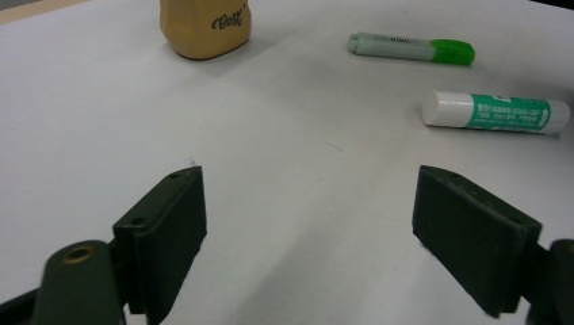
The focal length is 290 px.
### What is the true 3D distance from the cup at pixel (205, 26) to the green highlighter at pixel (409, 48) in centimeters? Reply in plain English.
Somewhere around 18.9 cm.

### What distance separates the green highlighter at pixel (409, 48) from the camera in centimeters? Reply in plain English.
Approximately 27.9 cm.

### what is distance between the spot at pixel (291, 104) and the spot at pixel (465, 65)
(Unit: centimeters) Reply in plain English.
I'd say 18.9 cm.

